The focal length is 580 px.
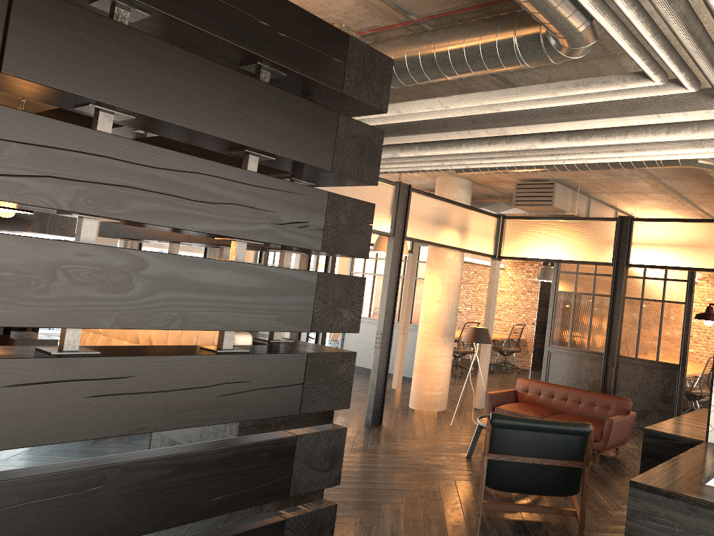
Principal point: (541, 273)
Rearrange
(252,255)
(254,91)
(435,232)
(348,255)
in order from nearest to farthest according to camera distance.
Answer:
(254,91) < (348,255) < (435,232) < (252,255)

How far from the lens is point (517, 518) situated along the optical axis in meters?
4.17

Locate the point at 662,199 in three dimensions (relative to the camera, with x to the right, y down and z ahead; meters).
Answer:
(1.62, -0.99, 7.75)

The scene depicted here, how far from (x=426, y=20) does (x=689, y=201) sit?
16.6 ft

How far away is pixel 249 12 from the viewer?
2.39 metres

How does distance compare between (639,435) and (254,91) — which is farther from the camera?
(639,435)

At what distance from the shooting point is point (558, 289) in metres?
8.90

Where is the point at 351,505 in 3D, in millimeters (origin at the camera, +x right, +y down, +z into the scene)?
(-1328, 1626, 4073)

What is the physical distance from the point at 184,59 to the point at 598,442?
487cm

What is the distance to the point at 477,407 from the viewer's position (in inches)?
320

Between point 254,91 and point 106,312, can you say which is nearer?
point 106,312

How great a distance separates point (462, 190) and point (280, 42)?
5239 mm

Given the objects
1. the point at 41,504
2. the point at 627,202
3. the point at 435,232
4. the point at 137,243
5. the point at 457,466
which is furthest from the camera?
the point at 627,202

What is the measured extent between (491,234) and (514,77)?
13.7 ft

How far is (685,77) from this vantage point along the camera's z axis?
9.33 ft

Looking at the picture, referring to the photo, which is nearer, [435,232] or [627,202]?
[435,232]

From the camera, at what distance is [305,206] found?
2.67 meters

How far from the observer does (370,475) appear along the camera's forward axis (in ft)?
15.6

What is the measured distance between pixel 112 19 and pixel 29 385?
1305 mm

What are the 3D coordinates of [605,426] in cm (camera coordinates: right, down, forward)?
(66, 153, 585)

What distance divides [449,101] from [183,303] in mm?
2009

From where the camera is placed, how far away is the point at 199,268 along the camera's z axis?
90.1 inches

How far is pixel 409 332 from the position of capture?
10.4 m
